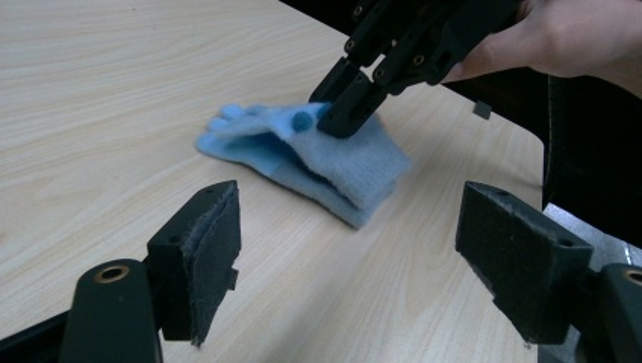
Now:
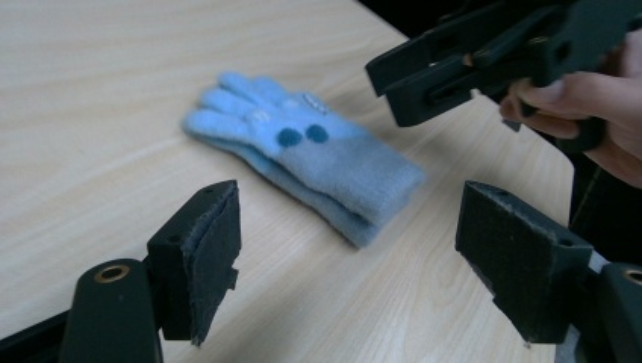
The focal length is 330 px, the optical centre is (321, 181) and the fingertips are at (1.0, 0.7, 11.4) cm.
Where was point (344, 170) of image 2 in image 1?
[340, 159]
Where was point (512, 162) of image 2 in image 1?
[485, 145]
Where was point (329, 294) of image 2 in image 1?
[337, 267]
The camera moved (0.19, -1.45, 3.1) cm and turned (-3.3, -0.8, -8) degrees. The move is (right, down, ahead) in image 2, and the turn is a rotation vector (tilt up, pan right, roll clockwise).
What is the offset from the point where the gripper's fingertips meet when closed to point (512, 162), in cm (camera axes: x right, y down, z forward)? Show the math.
Match in image 1: (485, 145)
Lens distortion: small, but there's too little parallax to triangulate reliably
Depth by eye ≈ 31.1 cm
Right of the camera ≈ 18.2 cm
Down from the camera ≈ -1.8 cm
Offset = (right, down, depth) - fingertips = (18.2, -1.8, 31.1) - (1.0, 0.7, 11.4) = (17.2, -2.5, 19.7) cm
Between the fingers? no
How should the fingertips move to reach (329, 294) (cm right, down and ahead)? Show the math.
Match in image 1: (337, 267)
Lens distortion: small
With the camera's turn undone = (337, 267) rotated by (3.3, 0.8, 8) degrees = (331, 249)
Disparity in y = 249 - 294 = -45 px
Pixels from centre = 249 - 181 = 68 px
Depth = (focal length · move down - pixels from centre · move ahead) / disparity = (330 · (-1.45) - 68 · 3.1) / (-45) = (-478.5 - 210.8) / (-45) = -689.3 / (-45) = 15.3 cm
Right of the camera = (x - centre x) · depth / focal length = (329 - 321) · 15.3 / 330 = 0.4 cm
Down from the camera = (y - centre y) · depth / focal length = (294 - 181) · 15.3 / 330 = 5.2 cm
Offset = (right, down, depth) - fingertips = (0.4, 5.2, 15.3) - (1.0, 0.7, 11.4) = (-0.6, 4.5, 3.9) cm
Between the fingers? no
